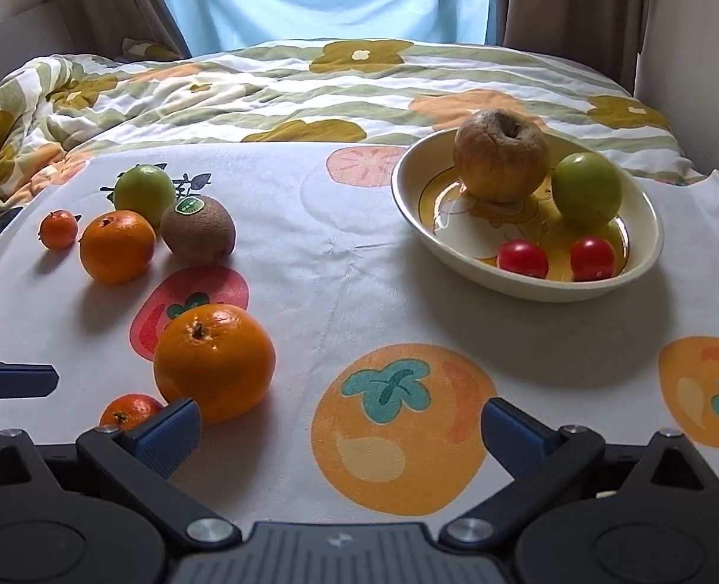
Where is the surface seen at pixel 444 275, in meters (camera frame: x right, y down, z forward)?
(0.054, -0.011, 0.279)

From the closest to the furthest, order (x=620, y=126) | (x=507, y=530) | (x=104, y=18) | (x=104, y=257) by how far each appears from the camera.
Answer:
(x=507, y=530)
(x=104, y=257)
(x=620, y=126)
(x=104, y=18)

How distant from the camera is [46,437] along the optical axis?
0.665ft

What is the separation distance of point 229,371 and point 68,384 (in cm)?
13.2

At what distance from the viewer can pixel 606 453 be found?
7.9cm

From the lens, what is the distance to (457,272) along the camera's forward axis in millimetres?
263

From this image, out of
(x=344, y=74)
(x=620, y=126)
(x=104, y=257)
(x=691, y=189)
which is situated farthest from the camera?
(x=344, y=74)

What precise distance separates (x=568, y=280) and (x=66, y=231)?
0.39 m

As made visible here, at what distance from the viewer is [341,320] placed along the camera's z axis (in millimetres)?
258

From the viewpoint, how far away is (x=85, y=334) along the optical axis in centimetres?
25.9

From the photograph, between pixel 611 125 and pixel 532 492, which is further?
pixel 611 125

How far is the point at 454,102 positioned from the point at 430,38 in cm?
75.3

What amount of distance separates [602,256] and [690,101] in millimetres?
1098

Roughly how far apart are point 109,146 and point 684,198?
1.10 m

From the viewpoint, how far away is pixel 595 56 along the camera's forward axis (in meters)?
1.20

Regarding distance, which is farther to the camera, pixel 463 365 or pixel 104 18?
pixel 104 18

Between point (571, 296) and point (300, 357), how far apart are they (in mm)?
156

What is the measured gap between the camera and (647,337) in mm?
235

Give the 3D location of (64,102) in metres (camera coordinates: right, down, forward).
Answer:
(-0.854, -0.561, 0.999)

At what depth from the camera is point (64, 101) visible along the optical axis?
1.00 metres

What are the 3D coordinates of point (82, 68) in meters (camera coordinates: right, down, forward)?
(-0.944, -0.782, 1.170)

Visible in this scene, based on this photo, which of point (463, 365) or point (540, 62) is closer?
point (463, 365)

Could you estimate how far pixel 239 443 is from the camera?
8.08 inches
